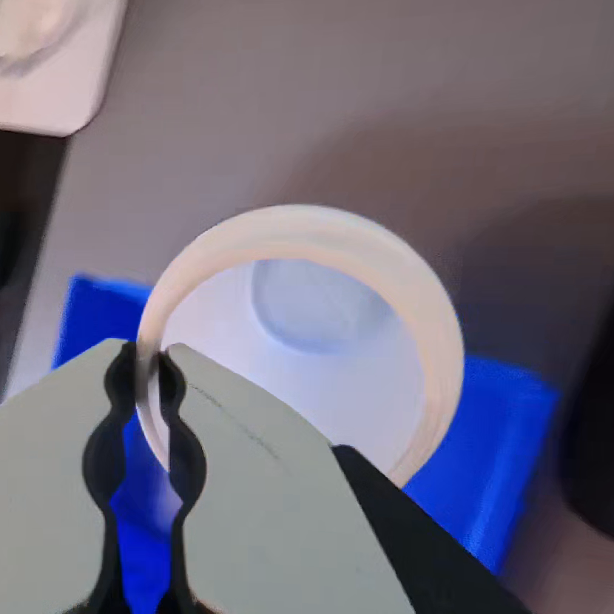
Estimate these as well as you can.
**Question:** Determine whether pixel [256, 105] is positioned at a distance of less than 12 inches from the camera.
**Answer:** no

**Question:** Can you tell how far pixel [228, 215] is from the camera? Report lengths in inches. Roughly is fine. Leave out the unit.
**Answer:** 19

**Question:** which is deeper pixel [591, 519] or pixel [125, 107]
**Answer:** pixel [125, 107]

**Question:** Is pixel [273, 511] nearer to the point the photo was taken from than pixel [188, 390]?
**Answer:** yes

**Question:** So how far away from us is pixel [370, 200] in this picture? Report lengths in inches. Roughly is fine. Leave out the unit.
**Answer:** 17

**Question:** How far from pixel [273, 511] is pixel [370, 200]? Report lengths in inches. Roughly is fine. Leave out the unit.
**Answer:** 15

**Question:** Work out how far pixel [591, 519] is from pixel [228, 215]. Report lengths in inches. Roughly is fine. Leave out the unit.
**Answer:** 12

